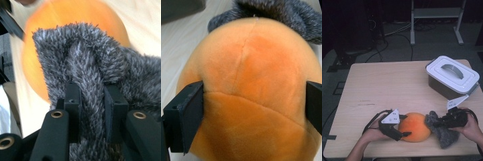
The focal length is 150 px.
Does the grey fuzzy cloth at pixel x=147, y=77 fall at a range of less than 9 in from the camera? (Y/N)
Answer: Y
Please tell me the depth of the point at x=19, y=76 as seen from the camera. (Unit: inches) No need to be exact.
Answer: 10
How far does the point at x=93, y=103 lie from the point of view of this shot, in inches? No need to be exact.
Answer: 3
